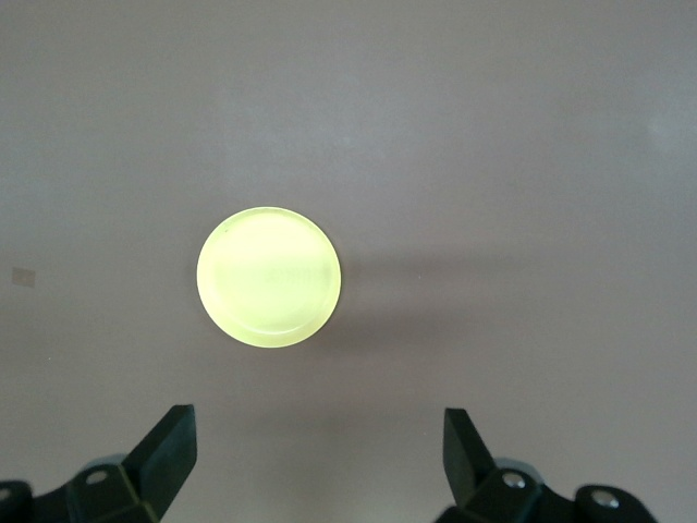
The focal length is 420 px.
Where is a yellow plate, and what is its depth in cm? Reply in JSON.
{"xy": [269, 271], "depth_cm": 55.7}
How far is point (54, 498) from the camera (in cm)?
10.5
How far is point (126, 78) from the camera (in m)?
0.52
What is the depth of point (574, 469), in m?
0.61
